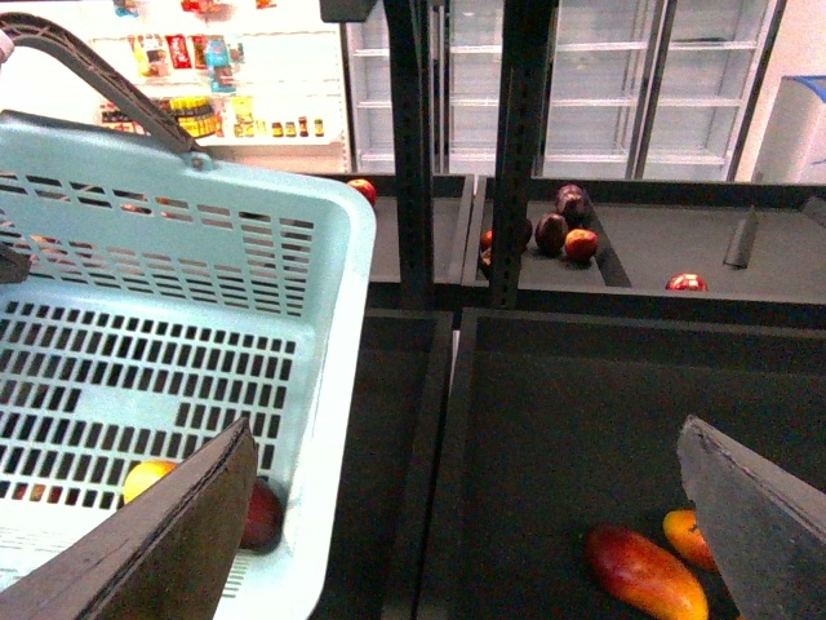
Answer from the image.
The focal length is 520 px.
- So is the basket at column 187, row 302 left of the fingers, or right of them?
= left
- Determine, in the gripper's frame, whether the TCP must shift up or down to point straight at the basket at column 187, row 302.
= down
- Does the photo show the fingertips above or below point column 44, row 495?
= above
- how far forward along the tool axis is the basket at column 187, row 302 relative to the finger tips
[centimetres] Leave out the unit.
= 35.1
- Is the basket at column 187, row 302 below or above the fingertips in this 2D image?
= above
